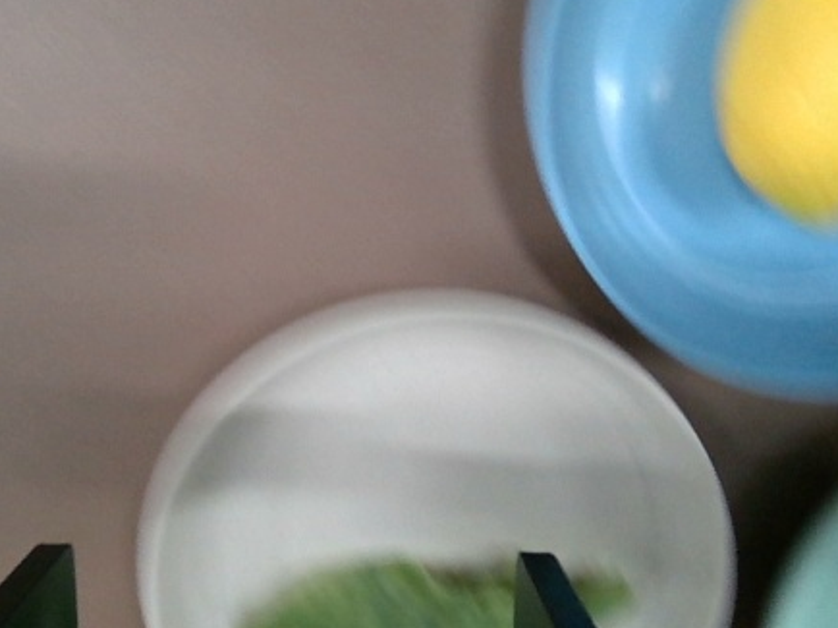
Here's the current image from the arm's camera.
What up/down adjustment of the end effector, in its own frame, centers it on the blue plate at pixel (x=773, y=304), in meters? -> Shift 0.055 meters up.
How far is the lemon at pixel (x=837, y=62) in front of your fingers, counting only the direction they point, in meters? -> 0.057 meters forward.
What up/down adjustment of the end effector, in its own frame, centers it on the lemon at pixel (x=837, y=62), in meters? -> Move 0.126 meters up.
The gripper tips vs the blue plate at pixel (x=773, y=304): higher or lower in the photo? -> The gripper tips are lower in the photo.
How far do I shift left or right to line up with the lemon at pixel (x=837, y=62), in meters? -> Looks like 0.150 meters to the right.
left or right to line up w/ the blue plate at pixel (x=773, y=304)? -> From what I can see, right.
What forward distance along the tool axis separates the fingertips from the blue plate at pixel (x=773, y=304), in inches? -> 3.3 inches in the pointing direction.
